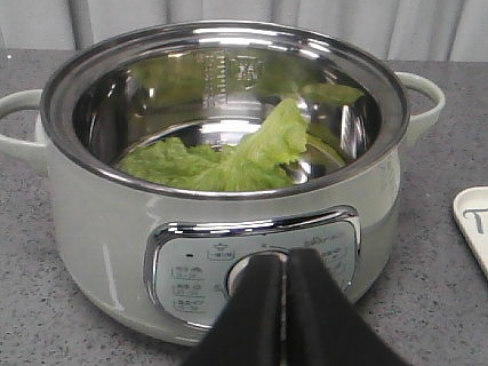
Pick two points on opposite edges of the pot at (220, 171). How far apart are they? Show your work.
Physical span ≈ 25.8 cm
Edge pixels: (54, 216), (438, 114)
Apparent span = √((438 - 54)² + (216 - 114)²) = 397 px
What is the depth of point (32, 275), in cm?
41.0
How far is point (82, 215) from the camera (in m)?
0.314
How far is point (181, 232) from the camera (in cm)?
28.7
